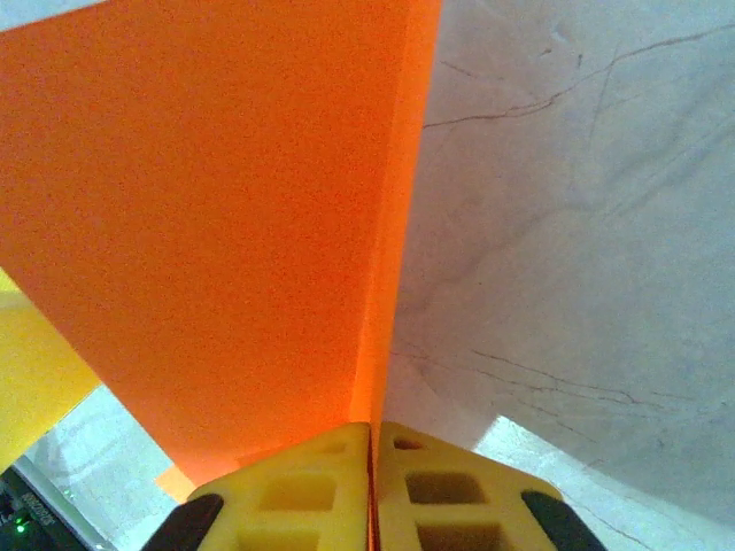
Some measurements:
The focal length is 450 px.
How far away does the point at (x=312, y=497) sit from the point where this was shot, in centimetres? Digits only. 7.2
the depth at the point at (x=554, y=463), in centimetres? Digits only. 9.4
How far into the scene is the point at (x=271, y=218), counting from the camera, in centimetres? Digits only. 10.2
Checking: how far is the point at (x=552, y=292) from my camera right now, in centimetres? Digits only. 8.5
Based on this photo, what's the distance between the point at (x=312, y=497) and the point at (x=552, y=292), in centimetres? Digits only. 5.6
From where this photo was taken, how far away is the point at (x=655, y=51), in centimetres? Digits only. 6.7
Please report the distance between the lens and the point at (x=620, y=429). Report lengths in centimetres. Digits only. 8.4
